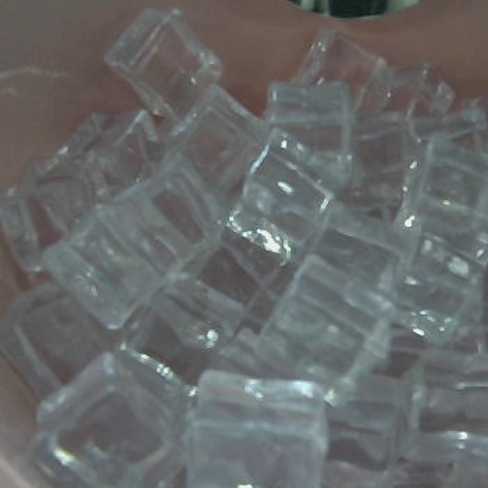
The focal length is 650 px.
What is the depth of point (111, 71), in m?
0.18
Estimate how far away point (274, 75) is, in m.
0.21
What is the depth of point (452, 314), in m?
0.16
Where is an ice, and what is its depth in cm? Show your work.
Pixel: (257, 431)
Endpoints: (188, 444), (322, 459)
Size in the image = sqrt((322 - 188)^2 + (459 - 444)^2) = 135 px
True size: about 2.5 cm
Distance = focal length * true size / size in the image = 650 * 2.5 / 135 = 12.0 cm
